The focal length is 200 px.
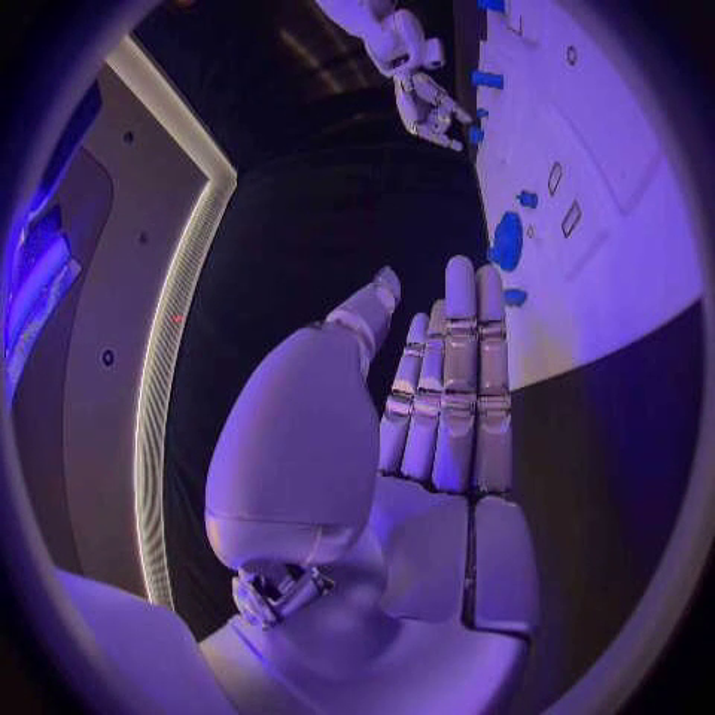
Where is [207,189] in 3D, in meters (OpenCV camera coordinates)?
(-1.158, -1.025, 1.077)

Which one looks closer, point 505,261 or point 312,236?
point 505,261

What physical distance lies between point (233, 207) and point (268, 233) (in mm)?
657

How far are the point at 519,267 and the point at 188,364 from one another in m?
1.425

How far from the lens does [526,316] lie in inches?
6.37

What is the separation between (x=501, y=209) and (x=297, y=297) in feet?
2.291

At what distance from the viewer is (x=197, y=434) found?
80.8 centimetres

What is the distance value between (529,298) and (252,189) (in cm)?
161.6

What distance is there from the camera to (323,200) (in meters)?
0.823

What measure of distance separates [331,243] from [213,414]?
80.3 centimetres

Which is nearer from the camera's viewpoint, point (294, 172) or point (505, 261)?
point (505, 261)

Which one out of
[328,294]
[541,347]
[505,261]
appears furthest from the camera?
[328,294]

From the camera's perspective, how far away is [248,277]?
2.935 feet

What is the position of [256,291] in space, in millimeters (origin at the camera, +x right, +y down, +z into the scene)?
(-477, -249, 848)

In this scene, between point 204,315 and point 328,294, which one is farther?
point 204,315

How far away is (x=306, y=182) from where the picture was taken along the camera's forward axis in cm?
90.8

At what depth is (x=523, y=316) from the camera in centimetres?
16.8

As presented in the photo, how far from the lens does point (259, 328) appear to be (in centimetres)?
79.1

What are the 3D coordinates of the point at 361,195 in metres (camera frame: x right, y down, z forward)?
(0.001, -0.549, 0.756)

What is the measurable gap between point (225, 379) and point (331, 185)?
87.1 centimetres

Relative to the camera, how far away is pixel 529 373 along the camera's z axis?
0.512 feet

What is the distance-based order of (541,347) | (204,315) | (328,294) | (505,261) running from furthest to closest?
(204,315) → (328,294) → (505,261) → (541,347)

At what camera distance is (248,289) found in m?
0.873
